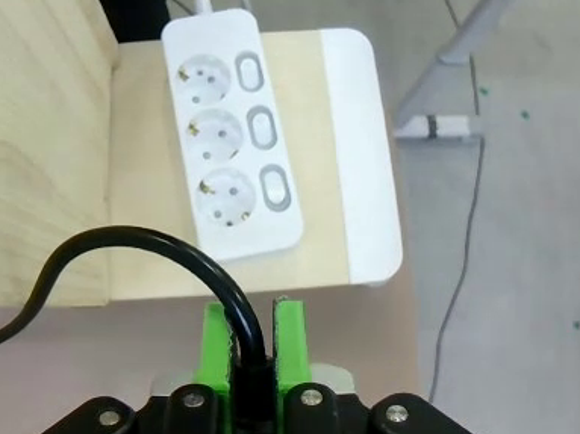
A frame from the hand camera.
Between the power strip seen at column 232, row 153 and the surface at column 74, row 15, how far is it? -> About 13.3 centimetres.
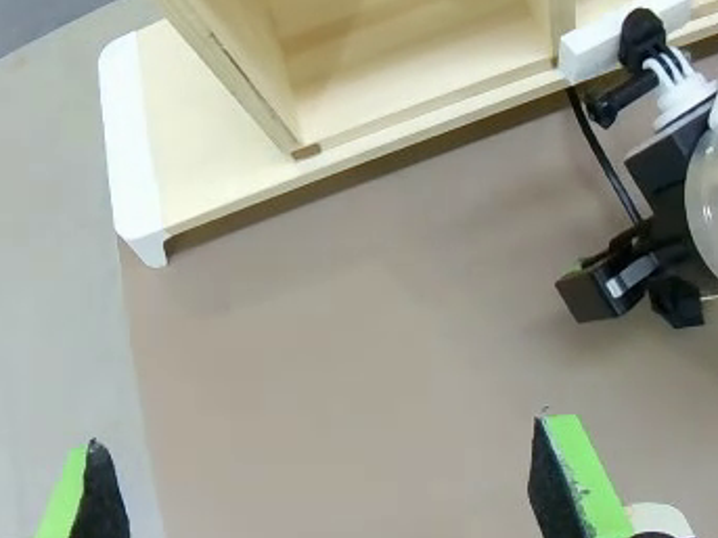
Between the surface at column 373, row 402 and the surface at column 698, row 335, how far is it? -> About 22.7 centimetres.
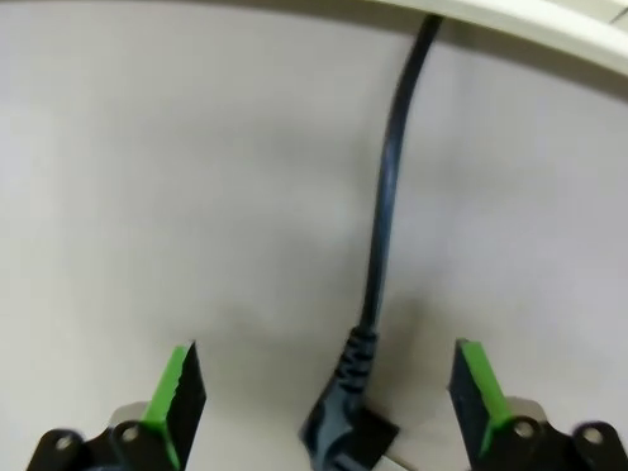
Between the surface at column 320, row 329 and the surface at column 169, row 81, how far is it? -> About 13.0 centimetres.
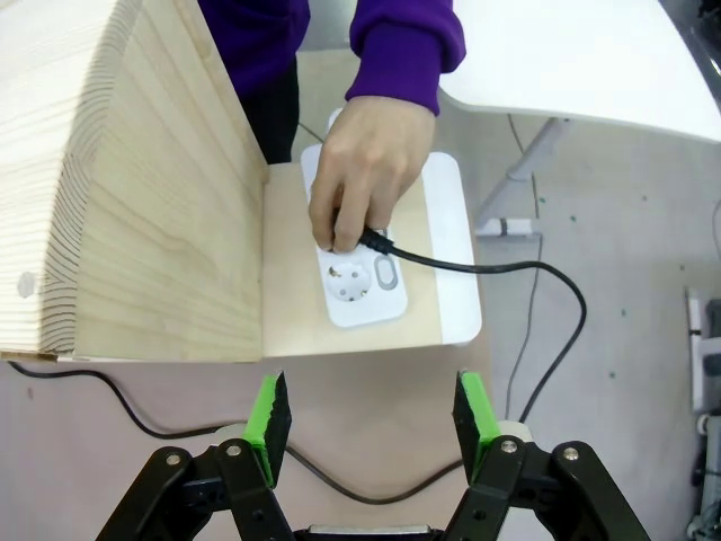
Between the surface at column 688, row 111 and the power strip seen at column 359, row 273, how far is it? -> About 69.3 centimetres.
